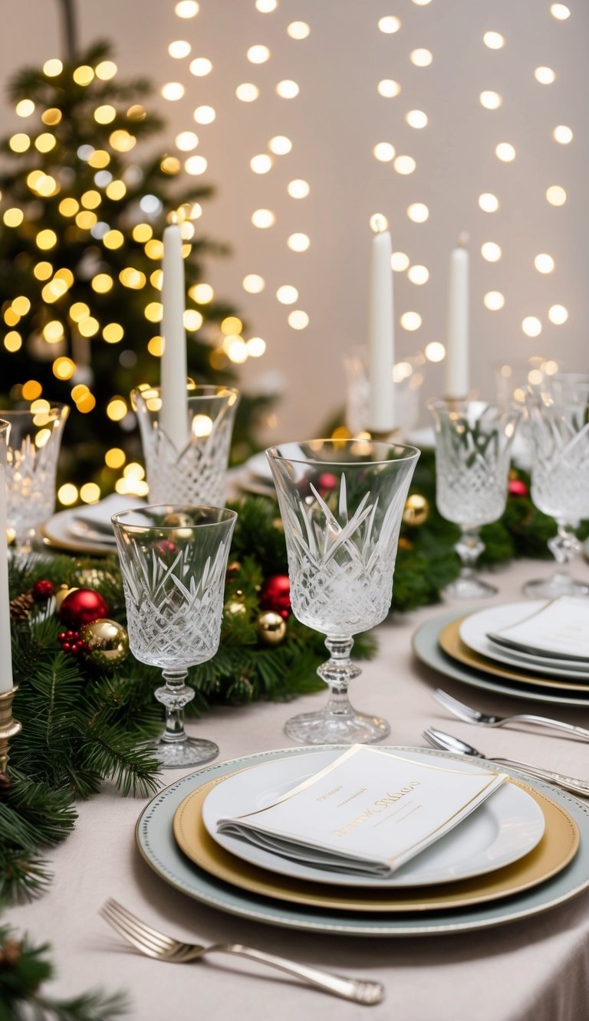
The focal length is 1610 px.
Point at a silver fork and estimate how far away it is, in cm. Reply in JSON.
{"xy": [195, 953], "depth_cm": 98.0}
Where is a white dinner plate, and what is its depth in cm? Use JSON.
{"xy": [432, 866], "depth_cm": 103.2}
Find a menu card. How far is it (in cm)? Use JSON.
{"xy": [366, 812], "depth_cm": 108.6}
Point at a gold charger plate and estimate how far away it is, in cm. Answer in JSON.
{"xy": [382, 901], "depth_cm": 101.2}
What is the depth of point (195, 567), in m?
1.265
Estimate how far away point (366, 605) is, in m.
1.328
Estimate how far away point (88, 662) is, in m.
1.382
